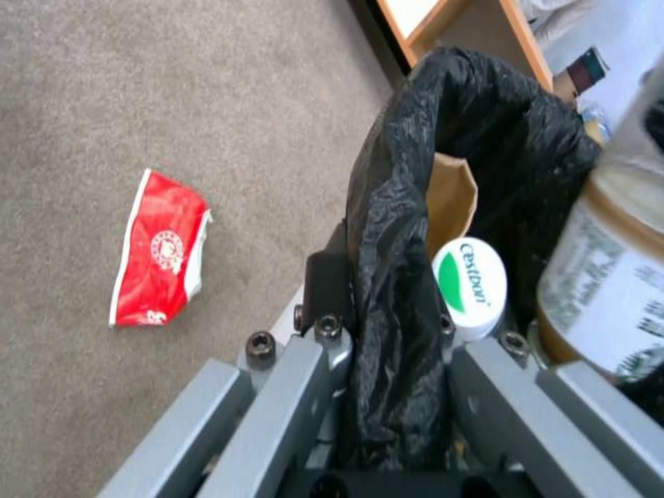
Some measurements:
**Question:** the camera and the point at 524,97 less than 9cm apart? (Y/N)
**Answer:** N.

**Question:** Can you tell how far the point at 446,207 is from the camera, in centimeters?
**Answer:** Depth: 18.2cm.

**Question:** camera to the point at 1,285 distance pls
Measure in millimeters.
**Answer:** Approximately 334mm.

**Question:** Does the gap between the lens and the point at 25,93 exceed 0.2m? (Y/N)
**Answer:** Y.

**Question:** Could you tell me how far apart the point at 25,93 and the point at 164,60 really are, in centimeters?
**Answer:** The distance is about 20.0cm.

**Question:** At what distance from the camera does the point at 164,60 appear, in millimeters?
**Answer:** I'd estimate 550mm.

